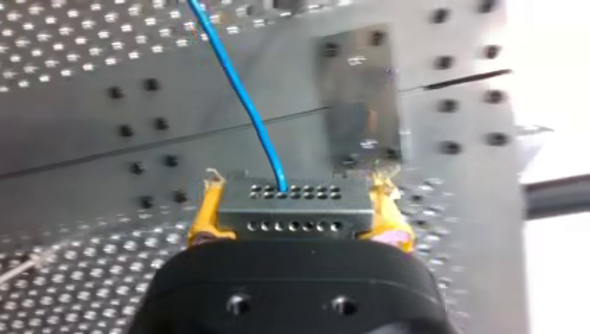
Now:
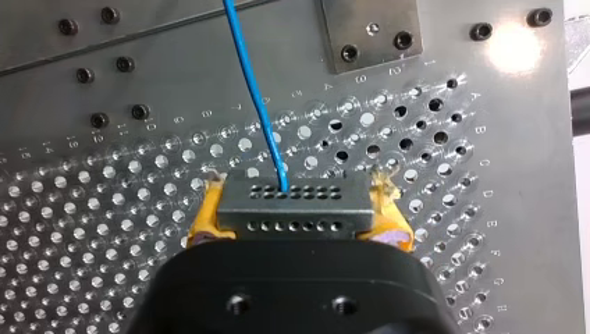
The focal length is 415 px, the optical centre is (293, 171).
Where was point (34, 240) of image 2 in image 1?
[84, 295]
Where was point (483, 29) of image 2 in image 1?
[454, 147]
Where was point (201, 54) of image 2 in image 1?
[232, 155]
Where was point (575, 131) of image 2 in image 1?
[530, 218]
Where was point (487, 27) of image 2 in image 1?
[458, 145]
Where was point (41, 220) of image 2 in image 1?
[90, 279]
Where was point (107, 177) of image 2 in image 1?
[150, 246]
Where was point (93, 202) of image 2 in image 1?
[137, 266]
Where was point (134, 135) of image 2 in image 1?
[175, 214]
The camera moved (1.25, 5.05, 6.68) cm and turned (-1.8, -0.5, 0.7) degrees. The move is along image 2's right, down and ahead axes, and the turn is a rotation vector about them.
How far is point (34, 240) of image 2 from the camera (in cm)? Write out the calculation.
Match in image 1: (84, 295)
Lens distortion: small
With the camera's turn undone = (84, 295) rotated by (1.8, 0.5, -0.7) degrees = (92, 283)
Disparity in x = 92 - 34 = 58 px
Pixels from centre = 92 - 293 = -201 px
Depth = (focal length * move right - pixels from centre * move ahead) / disparity = (415 * 1.25 - (-201) * 6.68) / 58 = (518.75 - (-1342.68)) / 58 = 1861.43 / 58 = 32.1 cm
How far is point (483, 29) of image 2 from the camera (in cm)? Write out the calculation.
Match in image 1: (454, 147)
Lens distortion: small
With the camera's turn undone = (454, 147) rotated by (1.8, 0.5, -0.7) degrees = (458, 132)
Disparity in y = 132 - 29 = 103 px
Pixels from centre = 132 - 171 = -39 px
Depth = (focal length * move down - pixels from centre * move ahead) / disparity = (415 * 5.05 - (-39) * 6.68) / 103 = (2095.75 - (-260.52)) / 103 = 2356.27 / 103 = 22.9 cm
